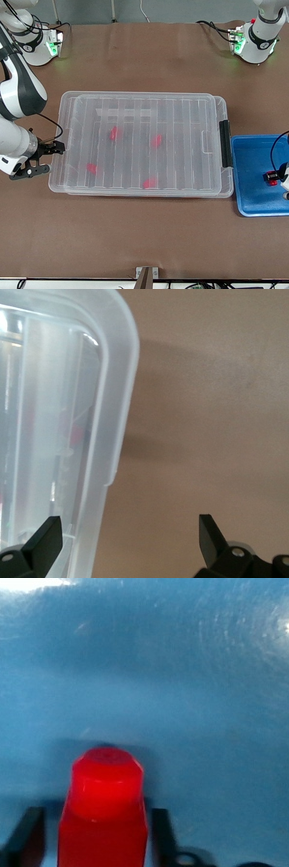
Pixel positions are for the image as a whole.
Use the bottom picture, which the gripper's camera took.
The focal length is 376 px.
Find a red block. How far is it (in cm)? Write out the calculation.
Pixel: (103, 837)
Edges: (58, 829), (148, 832)
Apparent size = √((148 - 58)² + (832 - 829)²) = 90 px
True size ≈ 3.2 cm
Depth = focal length · true size / apparent size = 376 · 3.2 / 90 = 13.4 cm
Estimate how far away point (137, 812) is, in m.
0.14
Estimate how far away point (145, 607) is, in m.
0.14
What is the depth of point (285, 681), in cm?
14.8
